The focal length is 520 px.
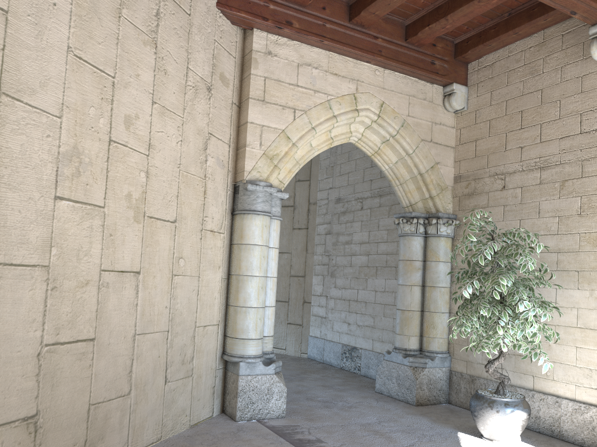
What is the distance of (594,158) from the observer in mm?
3695

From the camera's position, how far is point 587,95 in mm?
3781

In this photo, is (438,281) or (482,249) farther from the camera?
(438,281)

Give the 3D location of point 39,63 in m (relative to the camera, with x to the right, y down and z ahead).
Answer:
(-1.12, -0.80, 2.24)

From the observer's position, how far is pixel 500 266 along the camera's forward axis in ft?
12.3

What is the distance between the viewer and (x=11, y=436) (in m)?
2.17

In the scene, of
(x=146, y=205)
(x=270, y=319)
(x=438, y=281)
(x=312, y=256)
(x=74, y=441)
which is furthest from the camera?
(x=312, y=256)

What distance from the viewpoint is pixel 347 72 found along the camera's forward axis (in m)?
4.33

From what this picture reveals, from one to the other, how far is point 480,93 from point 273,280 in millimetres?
2554

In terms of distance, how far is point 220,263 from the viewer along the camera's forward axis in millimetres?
3840

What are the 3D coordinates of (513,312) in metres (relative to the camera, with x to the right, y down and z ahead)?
(1.42, 0.43, 3.41)

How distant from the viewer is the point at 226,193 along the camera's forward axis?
389 centimetres

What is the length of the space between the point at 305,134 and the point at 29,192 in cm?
236

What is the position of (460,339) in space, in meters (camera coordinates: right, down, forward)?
(1.46, 0.83, 4.65)

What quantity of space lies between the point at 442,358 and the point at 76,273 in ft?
11.0

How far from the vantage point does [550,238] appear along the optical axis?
3.95 m

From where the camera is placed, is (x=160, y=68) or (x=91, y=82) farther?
(x=160, y=68)

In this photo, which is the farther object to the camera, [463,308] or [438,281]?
[438,281]

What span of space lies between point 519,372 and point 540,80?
2.35 meters

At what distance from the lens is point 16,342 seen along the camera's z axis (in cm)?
217

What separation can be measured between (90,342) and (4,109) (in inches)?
45.6

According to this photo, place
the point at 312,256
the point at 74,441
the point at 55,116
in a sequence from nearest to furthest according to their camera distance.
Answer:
1. the point at 55,116
2. the point at 74,441
3. the point at 312,256

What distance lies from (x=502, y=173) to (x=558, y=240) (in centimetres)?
80
